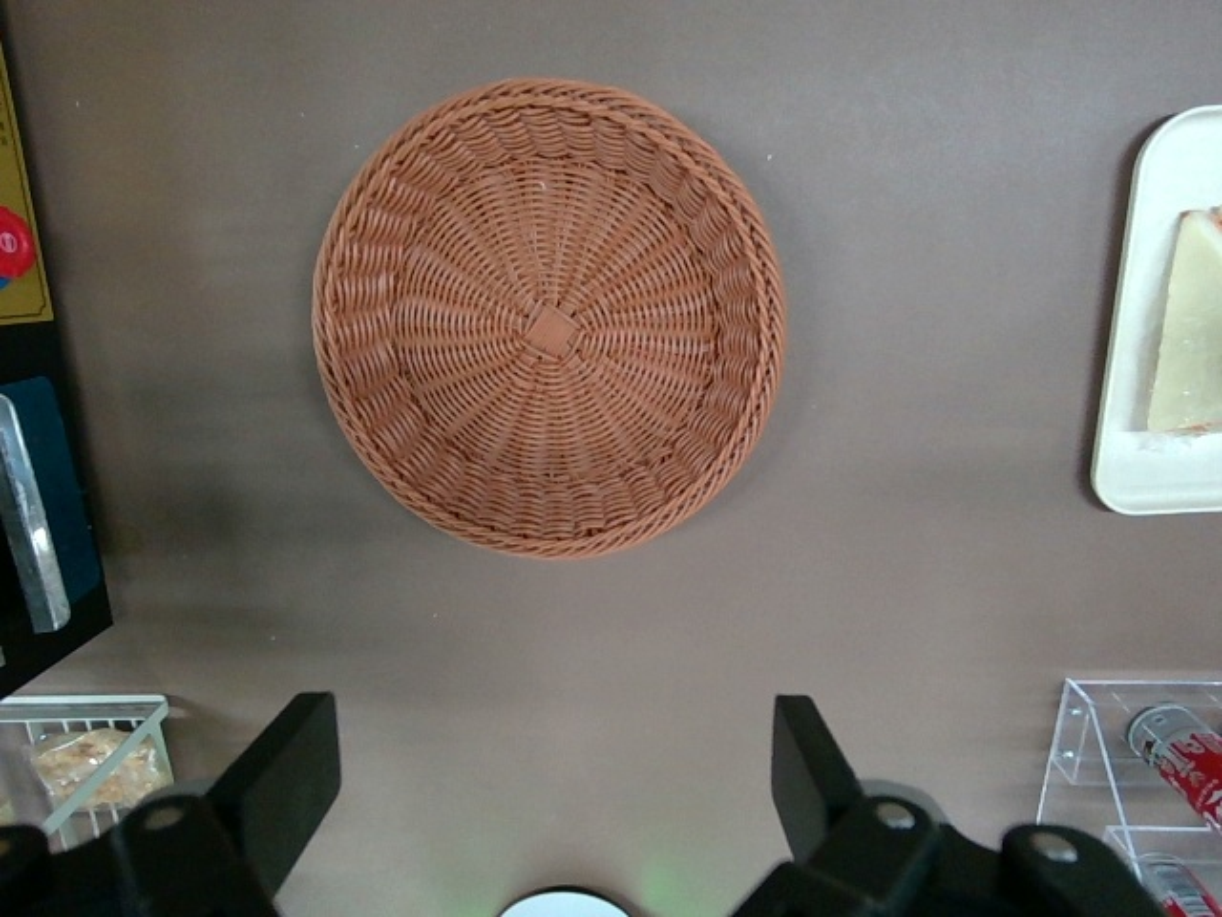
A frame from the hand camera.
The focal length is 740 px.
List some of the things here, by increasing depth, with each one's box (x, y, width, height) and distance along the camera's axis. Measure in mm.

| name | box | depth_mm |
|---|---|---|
| round wicker basket | [313, 80, 472, 478] | 495 |
| white rectangular tray | [1092, 105, 130, 409] | 520 |
| red soda can | [1127, 705, 95, 128] | 541 |
| plastic wrapped bread | [31, 728, 141, 80] | 594 |
| clear acrylic container | [1037, 678, 185, 220] | 605 |

